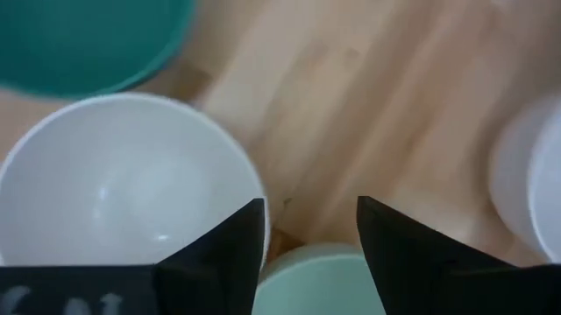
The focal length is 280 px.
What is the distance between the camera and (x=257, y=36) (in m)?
0.224

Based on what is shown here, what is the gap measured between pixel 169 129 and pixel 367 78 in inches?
6.38

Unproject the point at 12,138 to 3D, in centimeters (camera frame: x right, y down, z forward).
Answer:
(-20.6, -1.7, 21.4)

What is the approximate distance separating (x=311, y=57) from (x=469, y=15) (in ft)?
0.467

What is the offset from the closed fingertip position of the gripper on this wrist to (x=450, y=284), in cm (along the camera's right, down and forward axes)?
(2.3, 0.5, -5.4)

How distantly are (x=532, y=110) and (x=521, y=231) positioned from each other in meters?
0.089

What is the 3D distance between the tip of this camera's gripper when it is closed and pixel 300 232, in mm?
144

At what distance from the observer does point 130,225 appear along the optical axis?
0.217 metres

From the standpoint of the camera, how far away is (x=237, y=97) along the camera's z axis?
0.228 meters

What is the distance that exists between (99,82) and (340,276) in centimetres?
19.7

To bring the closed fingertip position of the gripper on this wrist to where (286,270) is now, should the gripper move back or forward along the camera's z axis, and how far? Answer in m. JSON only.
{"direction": "forward", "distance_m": 0.064}

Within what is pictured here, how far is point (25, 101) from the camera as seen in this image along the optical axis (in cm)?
21.2

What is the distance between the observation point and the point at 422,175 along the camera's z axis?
0.827 feet

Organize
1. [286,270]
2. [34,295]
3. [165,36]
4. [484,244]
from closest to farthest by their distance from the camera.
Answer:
[34,295]
[286,270]
[165,36]
[484,244]

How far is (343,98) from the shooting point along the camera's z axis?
23.7cm

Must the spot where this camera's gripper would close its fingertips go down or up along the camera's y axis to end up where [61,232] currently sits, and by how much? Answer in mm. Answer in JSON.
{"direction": "down", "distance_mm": 27}

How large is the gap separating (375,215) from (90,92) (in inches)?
6.28

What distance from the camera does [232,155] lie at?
0.168 m

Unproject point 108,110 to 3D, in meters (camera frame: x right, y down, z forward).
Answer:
(-0.098, -0.028, 0.157)

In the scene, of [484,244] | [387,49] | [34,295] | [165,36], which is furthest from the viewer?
[484,244]

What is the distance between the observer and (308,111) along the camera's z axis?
9.27 inches

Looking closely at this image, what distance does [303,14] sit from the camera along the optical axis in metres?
0.226

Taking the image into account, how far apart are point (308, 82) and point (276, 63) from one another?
30 mm

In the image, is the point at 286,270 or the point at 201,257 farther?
the point at 286,270

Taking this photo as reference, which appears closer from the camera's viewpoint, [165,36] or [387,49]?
[165,36]

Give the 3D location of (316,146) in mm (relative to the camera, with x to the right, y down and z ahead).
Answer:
(28, -12, 240)

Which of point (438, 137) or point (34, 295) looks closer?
point (34, 295)
